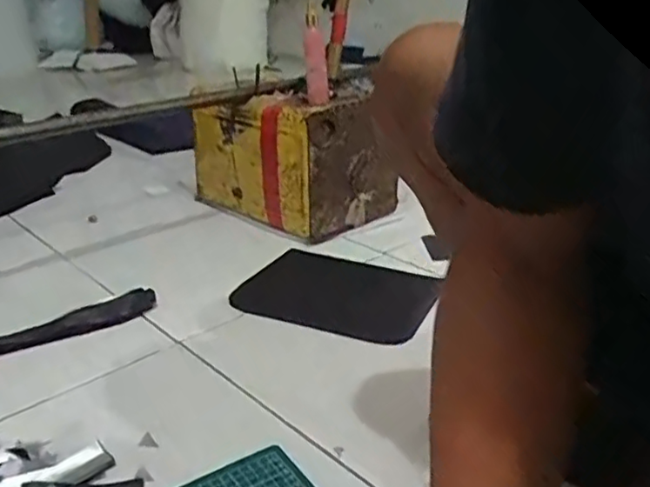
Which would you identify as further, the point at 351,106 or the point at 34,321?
the point at 34,321

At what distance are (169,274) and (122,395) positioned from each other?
523 millimetres

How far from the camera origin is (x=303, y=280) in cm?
100.4

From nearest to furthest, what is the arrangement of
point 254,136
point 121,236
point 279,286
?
1. point 279,286
2. point 254,136
3. point 121,236

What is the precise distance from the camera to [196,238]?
49.47 inches

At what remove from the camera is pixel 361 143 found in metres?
1.084

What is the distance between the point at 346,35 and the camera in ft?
3.706

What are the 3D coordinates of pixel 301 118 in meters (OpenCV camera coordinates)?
(-0.038, -0.202, 1.016)

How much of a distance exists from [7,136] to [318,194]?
1.598 ft

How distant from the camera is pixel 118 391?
73.2 centimetres

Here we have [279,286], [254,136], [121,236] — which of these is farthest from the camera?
[121,236]

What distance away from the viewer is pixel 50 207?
1.366 m

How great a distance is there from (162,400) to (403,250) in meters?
0.528

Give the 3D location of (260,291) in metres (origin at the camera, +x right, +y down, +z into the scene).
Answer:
(-0.100, 0.075, 0.981)

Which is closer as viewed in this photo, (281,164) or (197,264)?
(281,164)

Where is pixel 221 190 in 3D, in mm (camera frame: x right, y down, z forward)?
(-203, -105, 1235)

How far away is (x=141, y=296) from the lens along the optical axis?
0.888 m

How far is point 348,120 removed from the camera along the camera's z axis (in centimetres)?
104.9

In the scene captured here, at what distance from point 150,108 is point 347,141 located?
1.107 ft

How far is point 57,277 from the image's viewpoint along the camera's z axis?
43.89 inches

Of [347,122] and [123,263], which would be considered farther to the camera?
[123,263]

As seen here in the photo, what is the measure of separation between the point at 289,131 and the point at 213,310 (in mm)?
323
